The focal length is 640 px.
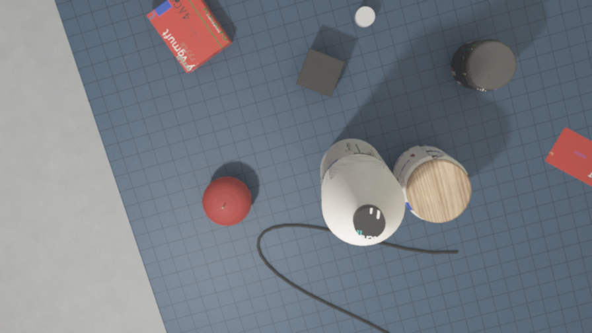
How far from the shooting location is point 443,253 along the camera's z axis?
91.7cm

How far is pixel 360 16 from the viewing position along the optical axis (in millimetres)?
848

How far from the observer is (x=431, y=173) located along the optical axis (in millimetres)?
776

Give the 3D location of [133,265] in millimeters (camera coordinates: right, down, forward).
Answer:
(-451, 276, 1769)

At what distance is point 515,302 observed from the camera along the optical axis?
92.9 cm

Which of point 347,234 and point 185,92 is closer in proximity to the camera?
point 347,234

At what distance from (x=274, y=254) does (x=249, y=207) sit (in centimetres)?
9.3

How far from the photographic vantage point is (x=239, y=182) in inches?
34.42

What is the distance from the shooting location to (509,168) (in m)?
0.898

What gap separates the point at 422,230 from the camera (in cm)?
91.6

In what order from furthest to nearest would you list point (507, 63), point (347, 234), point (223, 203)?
point (223, 203) > point (507, 63) > point (347, 234)

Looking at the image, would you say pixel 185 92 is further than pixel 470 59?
Yes

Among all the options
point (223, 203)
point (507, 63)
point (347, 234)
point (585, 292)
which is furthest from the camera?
point (585, 292)

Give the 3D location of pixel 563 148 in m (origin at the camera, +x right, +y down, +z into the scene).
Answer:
(0.373, -0.024, 0.891)

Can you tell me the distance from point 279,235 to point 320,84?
0.757ft

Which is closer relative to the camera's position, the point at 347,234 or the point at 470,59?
the point at 347,234

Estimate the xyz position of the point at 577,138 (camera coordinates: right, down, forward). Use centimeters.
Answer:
(39.1, -3.9, 88.8)

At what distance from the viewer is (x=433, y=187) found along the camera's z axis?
2.554 ft

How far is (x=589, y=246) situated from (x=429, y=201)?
0.970 ft

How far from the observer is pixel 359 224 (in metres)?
0.599

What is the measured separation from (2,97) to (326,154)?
1.178 m

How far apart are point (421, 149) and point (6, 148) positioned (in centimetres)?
129.2

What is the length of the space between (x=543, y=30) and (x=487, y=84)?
0.153 metres
